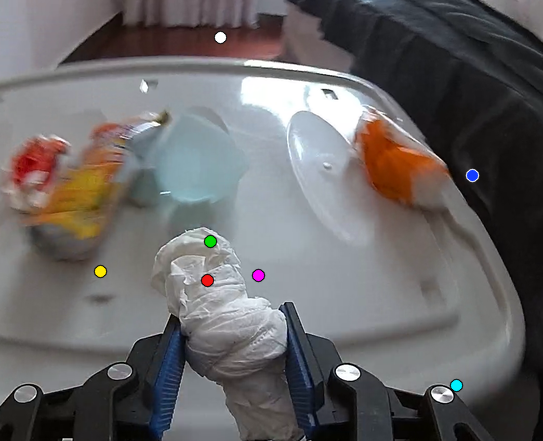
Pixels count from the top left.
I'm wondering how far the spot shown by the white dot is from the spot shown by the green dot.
about 183.1 cm

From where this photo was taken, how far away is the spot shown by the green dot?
about 12.4 cm

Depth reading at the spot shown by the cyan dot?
about 15.9 cm

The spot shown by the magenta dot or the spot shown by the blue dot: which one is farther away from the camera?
the spot shown by the blue dot

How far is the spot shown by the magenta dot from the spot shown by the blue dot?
about 26.6 cm

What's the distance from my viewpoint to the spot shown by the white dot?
about 159.9 cm

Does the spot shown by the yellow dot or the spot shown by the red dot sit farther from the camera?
the spot shown by the yellow dot

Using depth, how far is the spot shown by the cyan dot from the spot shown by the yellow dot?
about 23.8 cm

